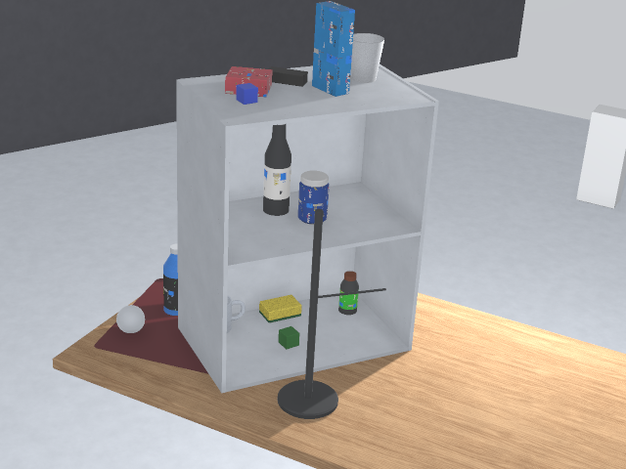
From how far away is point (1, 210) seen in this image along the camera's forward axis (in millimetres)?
5127

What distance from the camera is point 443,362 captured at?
97.87 inches

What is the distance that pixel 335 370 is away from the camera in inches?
95.68

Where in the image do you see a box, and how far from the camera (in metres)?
[248, 76], 2.210 metres

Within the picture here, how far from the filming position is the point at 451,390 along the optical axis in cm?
238.4

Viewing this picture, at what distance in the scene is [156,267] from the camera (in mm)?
4703

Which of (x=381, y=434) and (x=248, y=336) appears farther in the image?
(x=248, y=336)

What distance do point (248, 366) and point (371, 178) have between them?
21.26 inches

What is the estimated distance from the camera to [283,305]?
2.60m

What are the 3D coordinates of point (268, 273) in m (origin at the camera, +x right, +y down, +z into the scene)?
(-0.109, 0.095, 2.606)

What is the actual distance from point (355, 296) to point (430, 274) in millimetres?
2200

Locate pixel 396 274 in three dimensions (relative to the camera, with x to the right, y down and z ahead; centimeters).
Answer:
(19.7, 9.4, 251.3)

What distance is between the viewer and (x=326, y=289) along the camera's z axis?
8.883 ft

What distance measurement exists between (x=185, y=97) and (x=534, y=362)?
1.02 meters

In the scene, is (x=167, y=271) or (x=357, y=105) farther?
(x=167, y=271)

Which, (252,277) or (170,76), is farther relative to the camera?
(170,76)

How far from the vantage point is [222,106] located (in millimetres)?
2145

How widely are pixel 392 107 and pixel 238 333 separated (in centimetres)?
69.0
